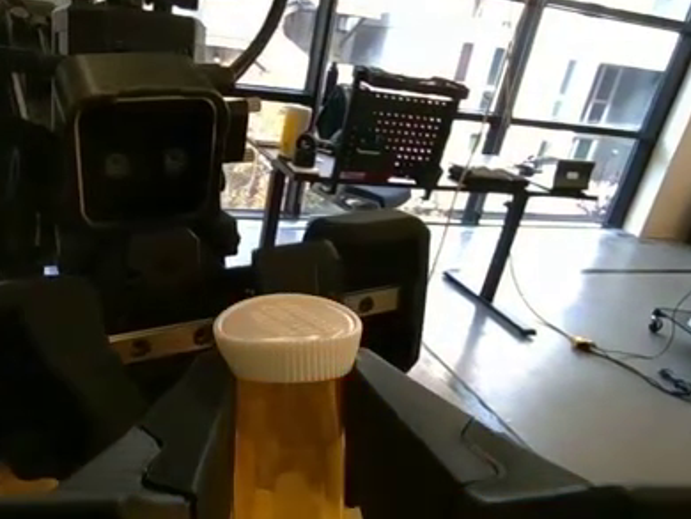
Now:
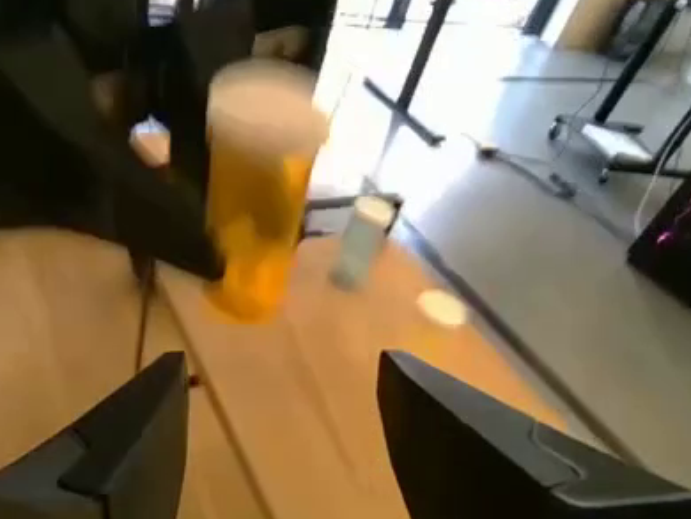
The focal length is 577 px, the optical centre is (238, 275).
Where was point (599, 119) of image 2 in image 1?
out of view
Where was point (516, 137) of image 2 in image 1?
[613, 330]
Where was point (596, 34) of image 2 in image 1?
[681, 226]
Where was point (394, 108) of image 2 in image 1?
[477, 301]
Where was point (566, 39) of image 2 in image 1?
[649, 232]
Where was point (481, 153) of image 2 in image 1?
[576, 347]
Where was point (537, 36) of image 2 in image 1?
[618, 229]
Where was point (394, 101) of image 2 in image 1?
[477, 294]
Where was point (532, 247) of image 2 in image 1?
[652, 453]
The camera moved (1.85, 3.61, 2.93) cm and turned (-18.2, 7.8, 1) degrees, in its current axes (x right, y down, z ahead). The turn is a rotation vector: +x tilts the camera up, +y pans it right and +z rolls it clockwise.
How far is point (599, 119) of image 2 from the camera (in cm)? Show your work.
In image 1: out of view, so can't triangulate
Estimated depth ≈ 344.6 cm
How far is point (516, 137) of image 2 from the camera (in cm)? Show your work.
In image 1: (613, 330)
Lens distortion: small
With the camera's turn undone = (613, 330) rotated by (18.2, -7.8, -1) degrees = (515, 141)
Shift in y = 141 - 137 = 4 px, too small to triangulate
Estimated depth ≈ 335.0 cm
